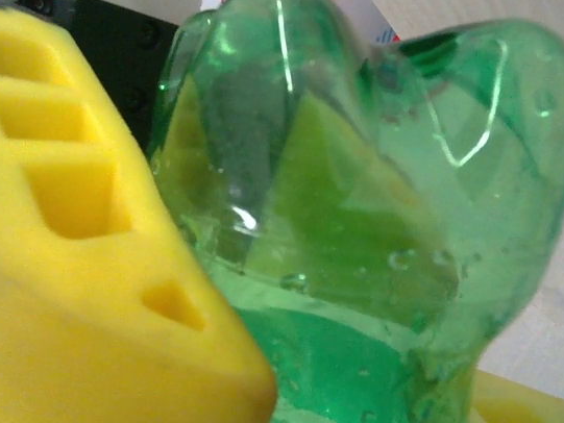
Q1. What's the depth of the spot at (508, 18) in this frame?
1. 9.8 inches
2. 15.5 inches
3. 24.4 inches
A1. 1

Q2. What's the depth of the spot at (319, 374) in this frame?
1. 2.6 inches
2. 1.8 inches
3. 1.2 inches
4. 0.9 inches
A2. 2

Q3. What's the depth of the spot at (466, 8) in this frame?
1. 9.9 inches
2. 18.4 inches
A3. 1

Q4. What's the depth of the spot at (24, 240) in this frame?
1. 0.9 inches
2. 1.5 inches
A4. 2

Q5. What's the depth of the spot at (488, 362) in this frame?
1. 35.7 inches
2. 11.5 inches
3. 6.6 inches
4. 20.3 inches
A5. 2

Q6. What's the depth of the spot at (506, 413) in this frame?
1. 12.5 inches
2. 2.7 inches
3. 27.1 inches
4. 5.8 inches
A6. 2

